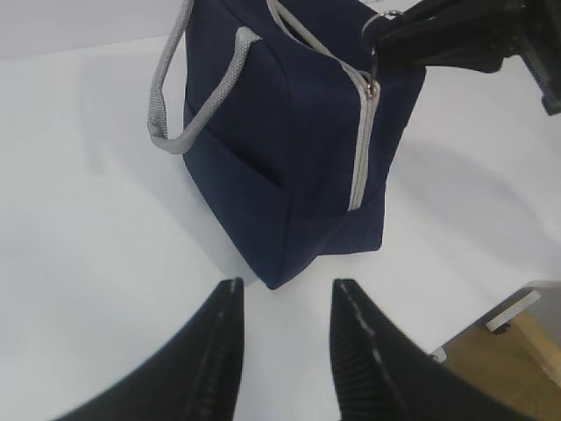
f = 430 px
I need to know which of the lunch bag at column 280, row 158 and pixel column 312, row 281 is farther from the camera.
pixel column 312, row 281
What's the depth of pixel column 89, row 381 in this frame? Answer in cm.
around 35.7 centimeters
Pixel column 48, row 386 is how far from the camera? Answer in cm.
around 34.9 centimeters
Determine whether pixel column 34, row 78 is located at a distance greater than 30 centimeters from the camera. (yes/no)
yes
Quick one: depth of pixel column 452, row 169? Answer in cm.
around 61.2 centimeters
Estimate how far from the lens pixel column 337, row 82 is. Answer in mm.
around 251 millimeters
